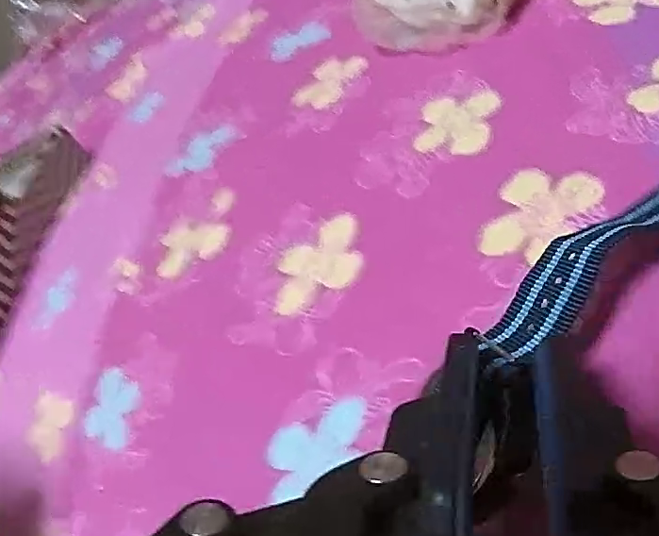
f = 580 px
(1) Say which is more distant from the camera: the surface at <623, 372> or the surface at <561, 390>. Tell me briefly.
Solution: The farther one is the surface at <623, 372>.
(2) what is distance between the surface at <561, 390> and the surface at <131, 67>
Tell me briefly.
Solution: The distance is about 52.5 centimeters.
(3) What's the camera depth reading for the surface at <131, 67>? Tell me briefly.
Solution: Depth: 51.6 centimeters.
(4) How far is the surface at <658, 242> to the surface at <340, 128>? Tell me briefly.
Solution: 15.6 centimeters or so.
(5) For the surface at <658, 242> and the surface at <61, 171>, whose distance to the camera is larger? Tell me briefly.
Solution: It would be the surface at <61, 171>.
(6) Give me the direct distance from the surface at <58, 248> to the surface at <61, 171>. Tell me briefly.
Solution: I'd say 6.7 centimeters.
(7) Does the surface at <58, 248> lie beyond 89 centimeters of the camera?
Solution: No.
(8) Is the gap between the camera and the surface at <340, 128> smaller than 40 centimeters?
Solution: Yes.
